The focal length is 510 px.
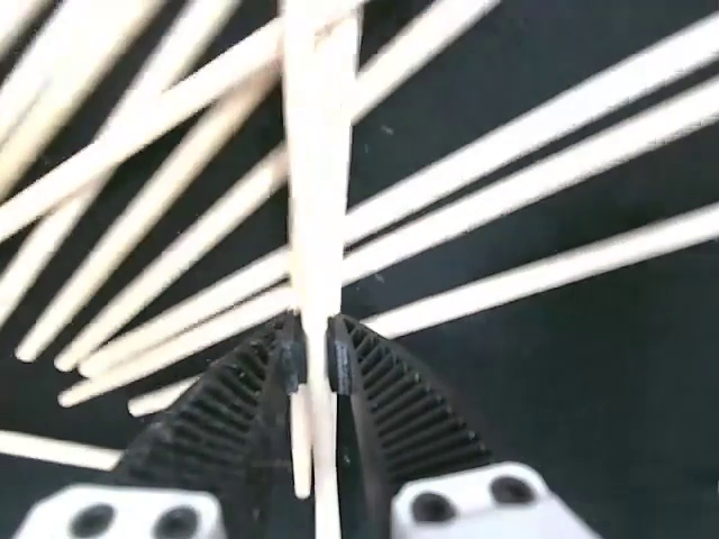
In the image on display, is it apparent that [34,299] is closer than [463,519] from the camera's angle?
No

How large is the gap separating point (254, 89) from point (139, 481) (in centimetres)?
8.0

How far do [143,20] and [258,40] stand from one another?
0.024 m

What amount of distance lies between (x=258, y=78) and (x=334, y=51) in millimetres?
17

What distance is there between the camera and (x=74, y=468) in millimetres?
154

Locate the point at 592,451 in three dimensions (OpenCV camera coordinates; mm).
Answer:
(74, 59, 158)

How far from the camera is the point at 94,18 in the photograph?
10.5cm

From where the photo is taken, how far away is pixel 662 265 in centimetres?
13.3

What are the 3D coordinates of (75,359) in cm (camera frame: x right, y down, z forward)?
(-7.4, 2.6, 13.8)

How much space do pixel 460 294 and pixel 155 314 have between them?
79mm

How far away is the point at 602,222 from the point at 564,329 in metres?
0.031

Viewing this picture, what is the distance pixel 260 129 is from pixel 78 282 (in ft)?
0.195

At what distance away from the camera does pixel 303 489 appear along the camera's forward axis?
15.2 centimetres

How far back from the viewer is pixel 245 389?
10.2cm

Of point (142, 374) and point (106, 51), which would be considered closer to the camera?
point (106, 51)

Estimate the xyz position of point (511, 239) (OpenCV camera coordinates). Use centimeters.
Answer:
(4.0, -0.6, 12.9)

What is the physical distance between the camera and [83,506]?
7.4 centimetres

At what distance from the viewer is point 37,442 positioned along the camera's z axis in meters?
0.149

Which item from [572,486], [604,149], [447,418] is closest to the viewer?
[447,418]

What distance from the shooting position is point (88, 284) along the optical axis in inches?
5.00

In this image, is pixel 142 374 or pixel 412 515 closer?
pixel 412 515

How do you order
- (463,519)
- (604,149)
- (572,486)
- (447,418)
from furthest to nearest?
(572,486) → (604,149) → (447,418) → (463,519)

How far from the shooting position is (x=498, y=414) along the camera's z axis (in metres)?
0.151
